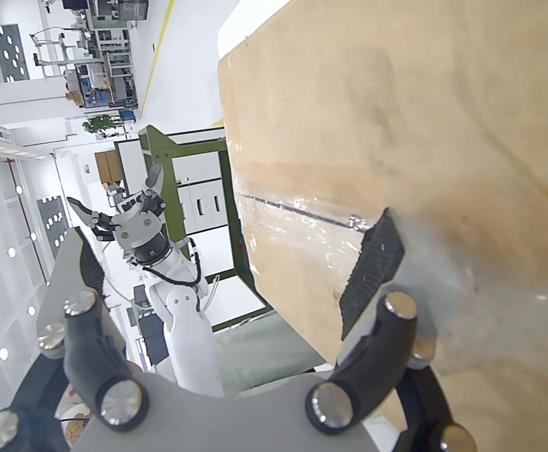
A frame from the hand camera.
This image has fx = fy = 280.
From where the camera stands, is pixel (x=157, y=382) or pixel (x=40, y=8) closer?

Pixel (x=157, y=382).

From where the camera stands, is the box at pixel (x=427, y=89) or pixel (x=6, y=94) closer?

The box at pixel (x=427, y=89).

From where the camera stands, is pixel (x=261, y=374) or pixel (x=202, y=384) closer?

Pixel (x=202, y=384).

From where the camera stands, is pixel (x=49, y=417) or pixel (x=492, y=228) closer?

Pixel (x=49, y=417).

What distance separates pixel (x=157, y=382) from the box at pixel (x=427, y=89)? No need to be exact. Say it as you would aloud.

Twelve centimetres.

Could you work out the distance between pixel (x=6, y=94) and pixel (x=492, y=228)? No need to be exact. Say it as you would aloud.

Six hundred eighty centimetres.

